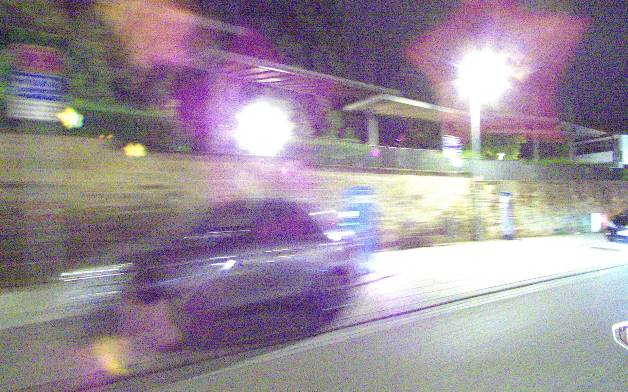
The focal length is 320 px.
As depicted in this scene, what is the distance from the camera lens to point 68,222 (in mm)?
5775

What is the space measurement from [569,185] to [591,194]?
2.40 metres

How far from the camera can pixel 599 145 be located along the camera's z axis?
39297 millimetres

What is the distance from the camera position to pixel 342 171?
936 centimetres

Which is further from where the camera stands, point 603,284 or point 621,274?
point 621,274

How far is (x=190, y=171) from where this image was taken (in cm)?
705

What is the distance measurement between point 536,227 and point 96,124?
17.2m

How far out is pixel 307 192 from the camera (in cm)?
865

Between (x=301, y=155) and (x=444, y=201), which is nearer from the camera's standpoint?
(x=301, y=155)

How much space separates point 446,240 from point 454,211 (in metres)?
1.16

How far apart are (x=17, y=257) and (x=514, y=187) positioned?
54.4 ft

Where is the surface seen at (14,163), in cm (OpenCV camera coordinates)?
(-508, -57, 542)

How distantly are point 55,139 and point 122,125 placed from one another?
192cm

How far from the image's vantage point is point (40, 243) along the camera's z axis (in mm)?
5530

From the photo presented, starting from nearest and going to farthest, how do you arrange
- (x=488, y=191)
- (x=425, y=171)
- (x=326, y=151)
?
(x=326, y=151) → (x=425, y=171) → (x=488, y=191)

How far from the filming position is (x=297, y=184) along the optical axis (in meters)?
8.44

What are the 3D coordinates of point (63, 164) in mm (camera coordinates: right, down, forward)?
(-4557, -595, 5812)

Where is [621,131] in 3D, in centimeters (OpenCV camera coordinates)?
(3564, -750, 3758)

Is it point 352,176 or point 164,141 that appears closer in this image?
point 164,141

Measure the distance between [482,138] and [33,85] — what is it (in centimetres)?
2688

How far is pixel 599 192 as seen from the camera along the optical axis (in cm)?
1839

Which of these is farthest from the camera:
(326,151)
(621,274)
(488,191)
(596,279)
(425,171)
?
(488,191)

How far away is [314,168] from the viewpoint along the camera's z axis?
8.84 meters
